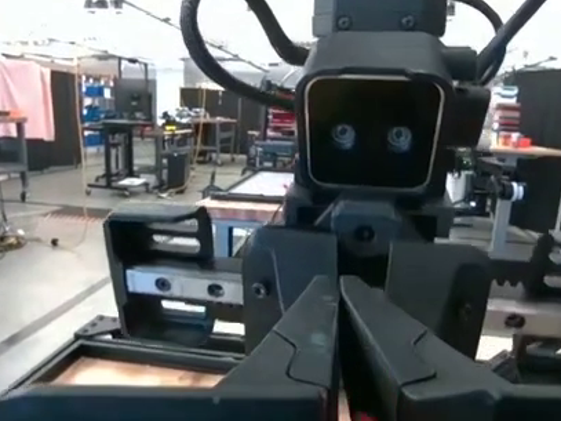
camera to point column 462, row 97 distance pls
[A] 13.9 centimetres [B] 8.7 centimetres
A
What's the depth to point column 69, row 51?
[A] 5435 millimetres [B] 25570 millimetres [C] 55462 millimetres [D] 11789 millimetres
A
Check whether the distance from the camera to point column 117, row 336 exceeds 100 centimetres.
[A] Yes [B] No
B
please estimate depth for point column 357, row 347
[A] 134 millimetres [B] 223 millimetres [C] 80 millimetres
C
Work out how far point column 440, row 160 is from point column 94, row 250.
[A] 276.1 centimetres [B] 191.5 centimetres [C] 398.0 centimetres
C
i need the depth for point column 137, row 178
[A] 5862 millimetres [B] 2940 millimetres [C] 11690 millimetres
A
